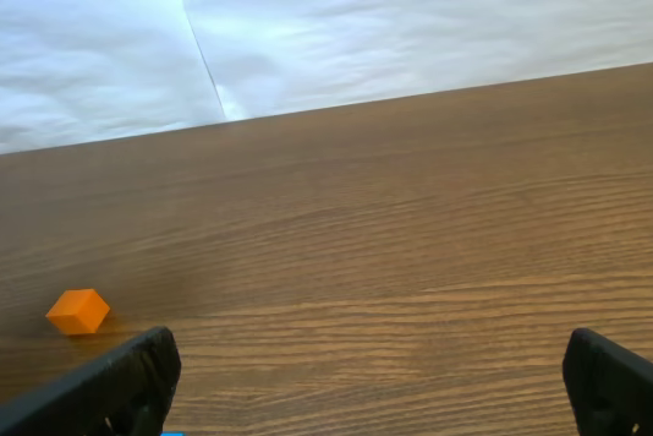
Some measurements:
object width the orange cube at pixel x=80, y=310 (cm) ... 3.9
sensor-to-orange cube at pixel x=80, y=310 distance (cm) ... 31.7
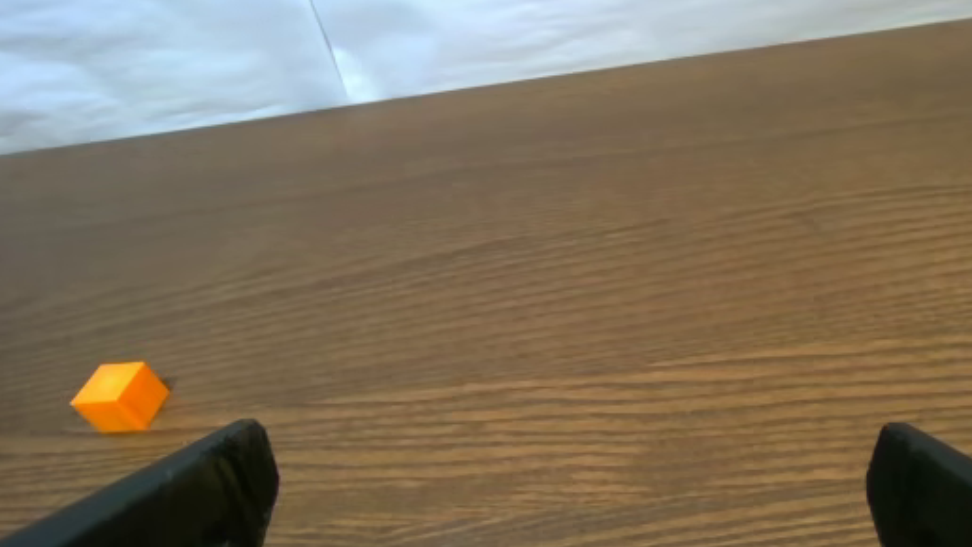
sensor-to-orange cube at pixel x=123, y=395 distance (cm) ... 31.7
